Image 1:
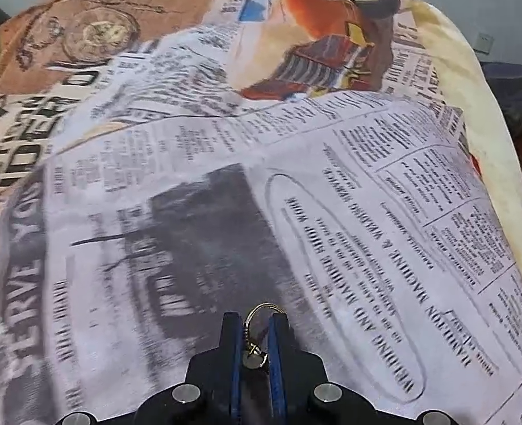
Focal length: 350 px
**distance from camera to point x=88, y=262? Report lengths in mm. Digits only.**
149

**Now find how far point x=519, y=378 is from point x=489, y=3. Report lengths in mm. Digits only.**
1540

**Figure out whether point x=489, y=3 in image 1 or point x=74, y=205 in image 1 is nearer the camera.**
point x=74, y=205 in image 1

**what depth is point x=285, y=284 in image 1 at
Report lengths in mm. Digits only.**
153

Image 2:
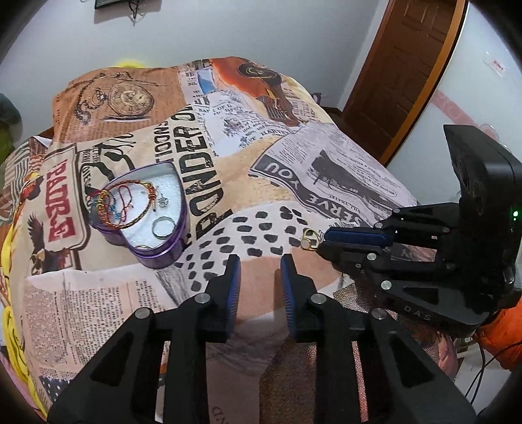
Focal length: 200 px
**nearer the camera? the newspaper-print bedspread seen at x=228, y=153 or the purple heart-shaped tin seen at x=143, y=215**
purple heart-shaped tin

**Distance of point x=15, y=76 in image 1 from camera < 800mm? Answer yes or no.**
yes

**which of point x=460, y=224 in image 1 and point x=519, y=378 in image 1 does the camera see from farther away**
point x=460, y=224 in image 1

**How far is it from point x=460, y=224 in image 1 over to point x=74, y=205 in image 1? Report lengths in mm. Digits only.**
208

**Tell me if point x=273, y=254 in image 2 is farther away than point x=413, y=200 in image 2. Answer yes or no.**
no

